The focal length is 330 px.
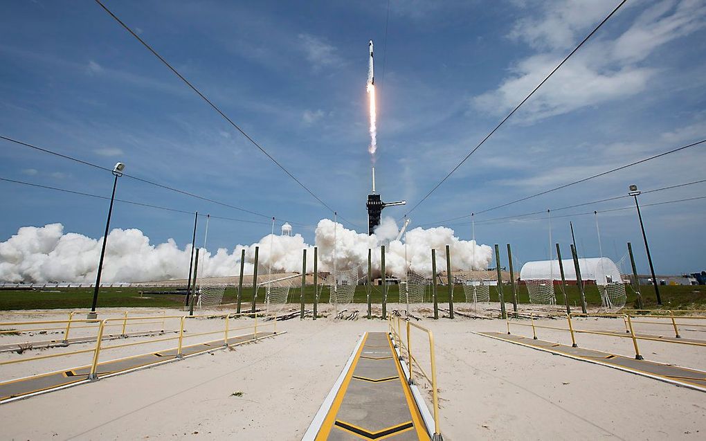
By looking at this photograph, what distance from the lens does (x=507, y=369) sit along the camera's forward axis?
9.93 m

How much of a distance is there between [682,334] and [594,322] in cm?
842

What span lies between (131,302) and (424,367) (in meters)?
49.5

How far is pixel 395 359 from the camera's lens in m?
11.1

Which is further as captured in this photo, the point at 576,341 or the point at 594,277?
the point at 594,277

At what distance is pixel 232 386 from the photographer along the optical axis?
804cm

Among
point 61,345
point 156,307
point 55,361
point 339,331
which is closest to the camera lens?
point 55,361

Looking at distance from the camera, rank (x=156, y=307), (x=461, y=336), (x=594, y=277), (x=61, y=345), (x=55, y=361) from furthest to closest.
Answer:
(x=594, y=277)
(x=156, y=307)
(x=461, y=336)
(x=61, y=345)
(x=55, y=361)

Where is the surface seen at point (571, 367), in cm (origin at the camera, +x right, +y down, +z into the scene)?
(655, 440, 991)

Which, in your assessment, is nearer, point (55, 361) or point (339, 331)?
point (55, 361)

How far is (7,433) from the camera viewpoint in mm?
5051

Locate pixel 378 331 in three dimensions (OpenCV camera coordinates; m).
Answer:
(1.64, 6.98, 20.81)

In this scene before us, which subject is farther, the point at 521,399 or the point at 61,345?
the point at 61,345

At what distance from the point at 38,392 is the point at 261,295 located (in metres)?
60.5

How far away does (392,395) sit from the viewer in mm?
6953

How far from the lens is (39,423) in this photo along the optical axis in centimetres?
545

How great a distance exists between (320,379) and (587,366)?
7996 millimetres

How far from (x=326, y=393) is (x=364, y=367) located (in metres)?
2.72

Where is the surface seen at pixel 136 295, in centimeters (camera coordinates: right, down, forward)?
(-4522, 1558, 6881)

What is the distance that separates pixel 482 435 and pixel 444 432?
583 millimetres

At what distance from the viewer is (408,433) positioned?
5.02 meters

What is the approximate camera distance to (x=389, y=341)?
51.1 feet

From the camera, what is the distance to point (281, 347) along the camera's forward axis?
1436 cm
